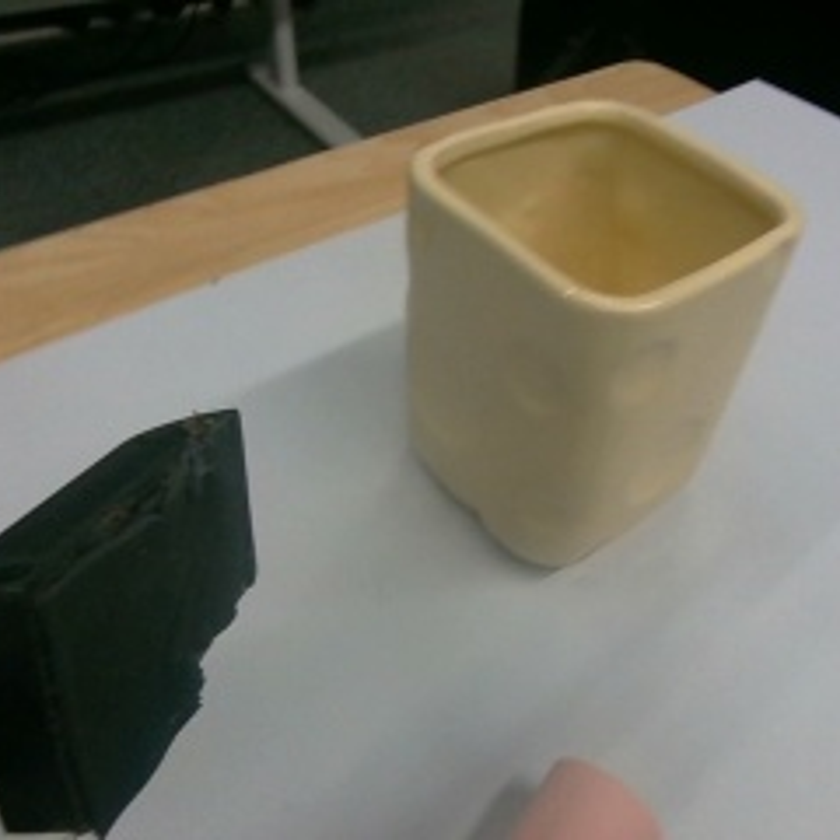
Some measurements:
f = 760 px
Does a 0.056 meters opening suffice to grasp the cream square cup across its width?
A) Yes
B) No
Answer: B) No
